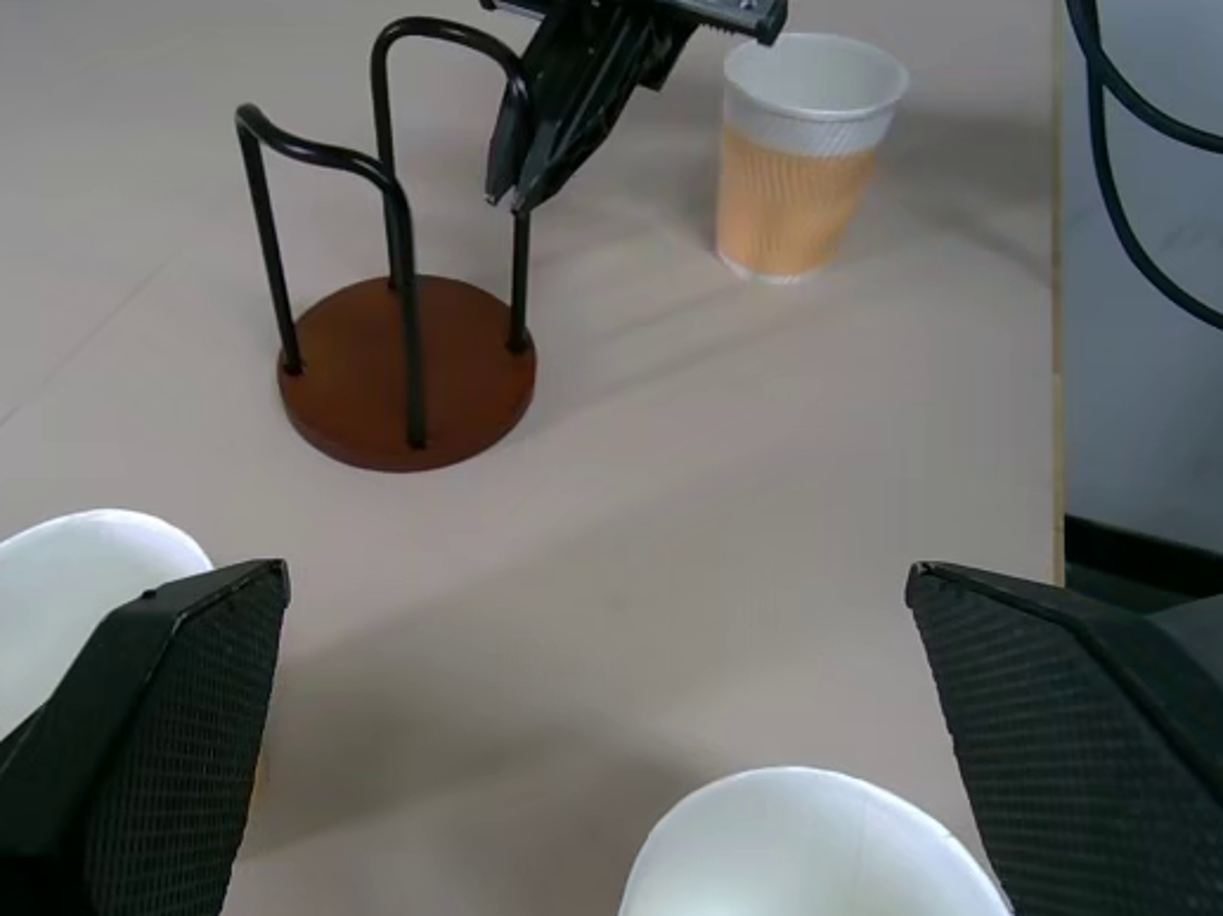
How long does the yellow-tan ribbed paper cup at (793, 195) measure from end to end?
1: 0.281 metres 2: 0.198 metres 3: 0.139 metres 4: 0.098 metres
4: 0.098 metres
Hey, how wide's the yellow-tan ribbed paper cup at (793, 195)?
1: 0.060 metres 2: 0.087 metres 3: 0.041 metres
1: 0.060 metres
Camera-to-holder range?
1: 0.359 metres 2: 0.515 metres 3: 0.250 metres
1: 0.359 metres
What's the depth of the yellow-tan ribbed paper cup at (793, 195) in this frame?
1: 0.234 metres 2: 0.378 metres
2: 0.378 metres
